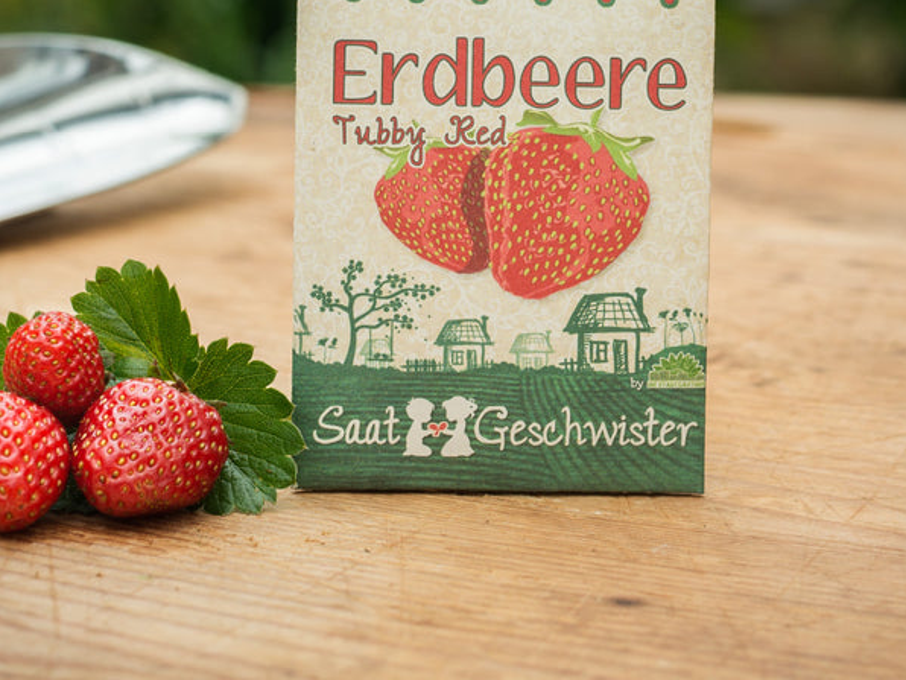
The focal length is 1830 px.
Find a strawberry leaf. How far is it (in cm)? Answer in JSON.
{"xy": [247, 428], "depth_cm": 36.3}
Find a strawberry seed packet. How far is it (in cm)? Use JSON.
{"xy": [502, 206], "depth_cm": 37.6}
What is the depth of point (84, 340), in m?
0.36
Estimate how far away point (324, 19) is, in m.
0.37
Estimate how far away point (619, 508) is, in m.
0.37
